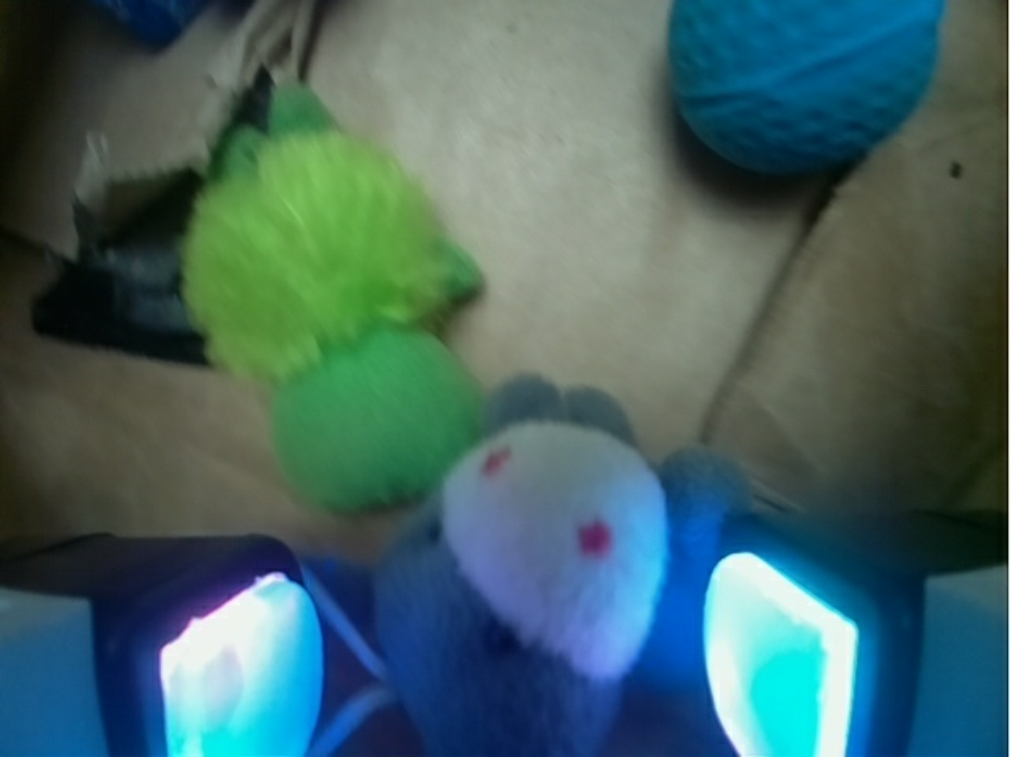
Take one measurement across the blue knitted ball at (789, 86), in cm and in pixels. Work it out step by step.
Actual size: about 3.5 cm
Opposite edges: (674, 86), (927, 86)
Size in the image = 927 - 674 = 253 px
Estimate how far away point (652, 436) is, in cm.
10.8
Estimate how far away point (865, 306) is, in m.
0.094
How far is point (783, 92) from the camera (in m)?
0.066
